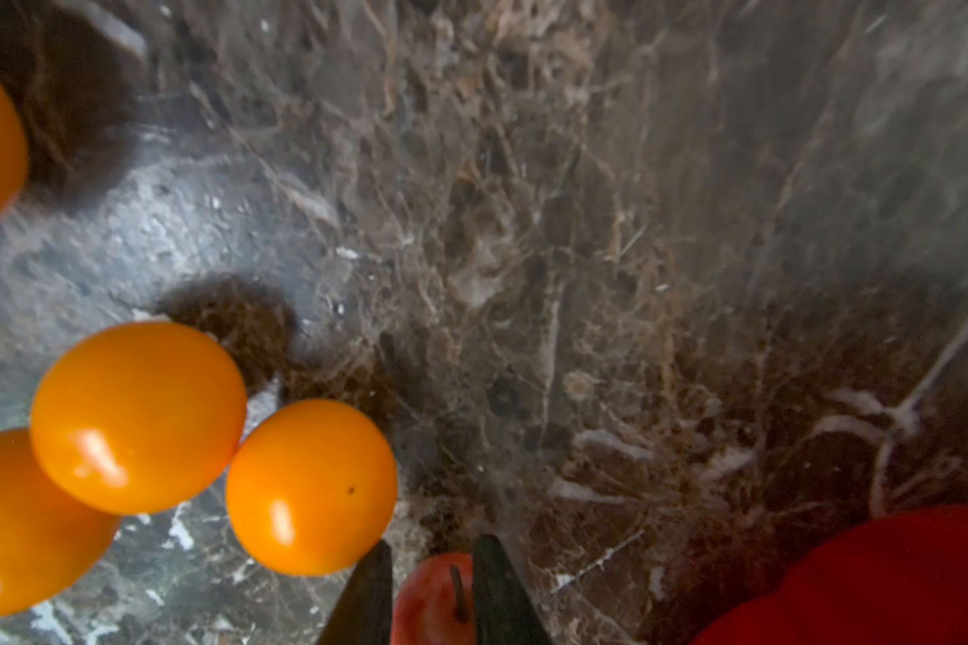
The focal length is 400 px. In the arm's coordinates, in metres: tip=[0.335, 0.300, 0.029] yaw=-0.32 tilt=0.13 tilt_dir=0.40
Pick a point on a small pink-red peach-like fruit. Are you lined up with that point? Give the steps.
Small pink-red peach-like fruit: pixel (427, 619)
Going straight down, the gripper lands at: (427, 506)
Error right in the picture ≈ -0.003 m
Error up in the picture ≈ -0.008 m
Picture right, in the arm's axes = (cos(yaw), sin(yaw)) = (cos(-0.32), sin(-0.32)) = (0.949, -0.315)
Picture up, in the arm's axes = (-sin(yaw), cos(yaw)) = (0.315, 0.949)
Move = error right × picture right + error up × picture up = -0.003 × (0.949, -0.315) + (-0.008) × (0.315, 0.949) = (-0.005, -0.007) m
Goal = tip + move = (0.335, 0.300) + (-0.005, -0.007) = (0.330, 0.293) m
Distance to move = √((-0.005)² + (-0.007)²) = 0.009 m
Lined up (within 0.02 m)? 0.009 < 0.02, so yes
